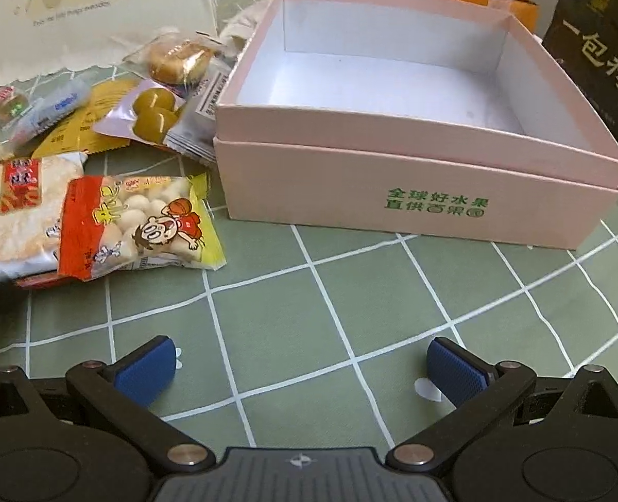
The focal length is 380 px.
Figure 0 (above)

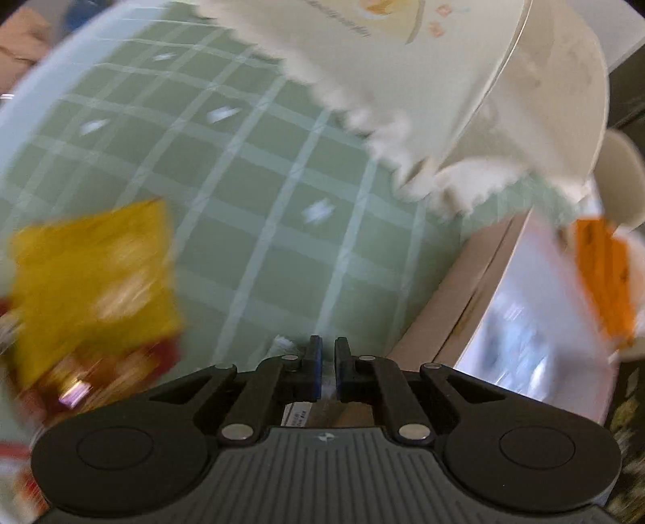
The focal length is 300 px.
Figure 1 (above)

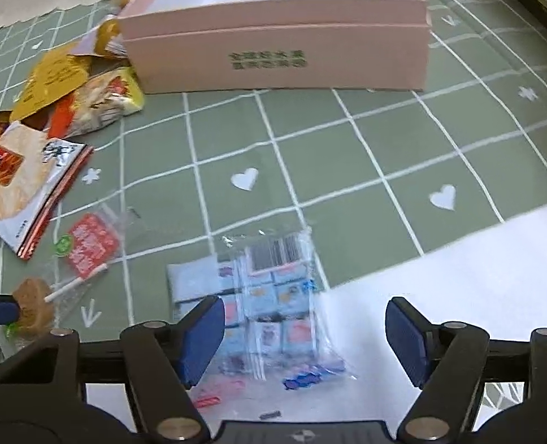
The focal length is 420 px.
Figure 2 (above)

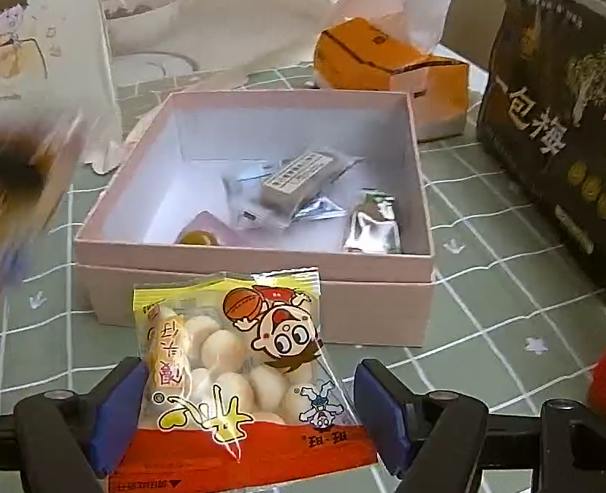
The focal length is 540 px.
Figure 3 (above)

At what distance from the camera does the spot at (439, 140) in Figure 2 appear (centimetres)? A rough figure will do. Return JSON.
{"answer_cm": 22}

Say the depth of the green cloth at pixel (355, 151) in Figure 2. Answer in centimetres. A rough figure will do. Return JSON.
{"answer_cm": 23}

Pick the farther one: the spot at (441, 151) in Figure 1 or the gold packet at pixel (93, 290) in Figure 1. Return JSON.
{"answer": "spot at (441, 151) in Figure 1"}

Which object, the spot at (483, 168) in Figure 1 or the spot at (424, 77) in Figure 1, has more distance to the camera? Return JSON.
{"answer": "spot at (483, 168) in Figure 1"}

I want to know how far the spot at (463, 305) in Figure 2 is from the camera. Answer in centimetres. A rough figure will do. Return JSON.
{"answer_cm": 17}

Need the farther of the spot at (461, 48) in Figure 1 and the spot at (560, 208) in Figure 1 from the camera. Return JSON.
{"answer": "spot at (560, 208) in Figure 1"}

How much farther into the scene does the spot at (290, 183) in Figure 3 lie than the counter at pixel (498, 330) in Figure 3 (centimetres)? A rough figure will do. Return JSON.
{"answer_cm": 8}

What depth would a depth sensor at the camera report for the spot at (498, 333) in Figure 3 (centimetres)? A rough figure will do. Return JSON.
{"answer_cm": 31}

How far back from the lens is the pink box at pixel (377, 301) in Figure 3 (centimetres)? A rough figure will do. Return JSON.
{"answer_cm": 28}

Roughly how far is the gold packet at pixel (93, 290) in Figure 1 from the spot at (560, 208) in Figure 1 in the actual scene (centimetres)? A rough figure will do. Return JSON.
{"answer_cm": 49}

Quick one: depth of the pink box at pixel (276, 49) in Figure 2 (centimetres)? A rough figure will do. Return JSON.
{"answer_cm": 24}

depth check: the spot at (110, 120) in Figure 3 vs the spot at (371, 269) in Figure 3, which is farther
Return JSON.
{"answer": "spot at (110, 120) in Figure 3"}

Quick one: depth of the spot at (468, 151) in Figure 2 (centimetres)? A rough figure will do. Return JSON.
{"answer_cm": 22}

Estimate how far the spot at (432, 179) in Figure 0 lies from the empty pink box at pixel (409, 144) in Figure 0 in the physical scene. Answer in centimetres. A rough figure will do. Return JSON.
{"answer_cm": 2}

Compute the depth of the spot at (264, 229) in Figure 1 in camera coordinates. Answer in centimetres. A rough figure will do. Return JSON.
{"answer_cm": 18}

